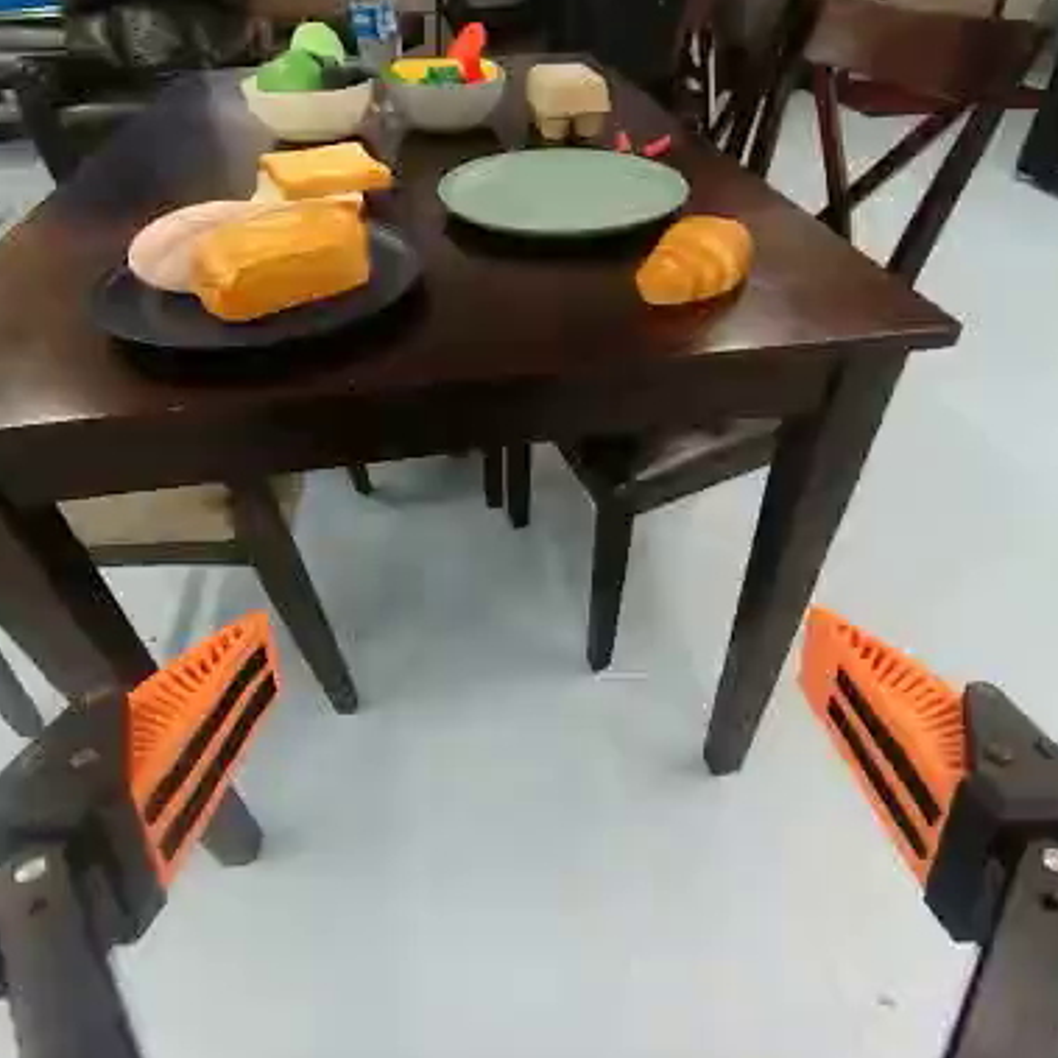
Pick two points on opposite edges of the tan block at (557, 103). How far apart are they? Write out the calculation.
Real span ≈ 10.8 cm
Opposite edges: (526, 103), (609, 103)
Span in pixels = 609 - 526 = 83 px
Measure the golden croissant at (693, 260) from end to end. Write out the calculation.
Real span ≈ 7.2 cm
Opposite edges: (693, 216), (693, 305)
Span in pixels = 305 - 216 = 89 px
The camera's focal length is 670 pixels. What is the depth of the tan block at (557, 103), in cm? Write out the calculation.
Distance = focal length * real span / span in pixels = 670 * 10.8 / 83 = 87.2 cm
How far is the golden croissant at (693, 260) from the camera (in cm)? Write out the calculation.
Distance = focal length * real span / span in pixels = 670 * 7.2 / 89 = 54.2 cm
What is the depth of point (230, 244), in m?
0.47
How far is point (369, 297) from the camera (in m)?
0.52
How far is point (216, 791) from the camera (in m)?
0.15
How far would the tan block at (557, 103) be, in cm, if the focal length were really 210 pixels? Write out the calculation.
Distance = focal length * real span / span in pixels = 210 * 10.8 / 83 = 27.3 cm
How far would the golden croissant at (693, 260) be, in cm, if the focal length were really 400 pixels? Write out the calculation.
Distance = focal length * real span / span in pixels = 400 * 7.2 / 89 = 32.4 cm
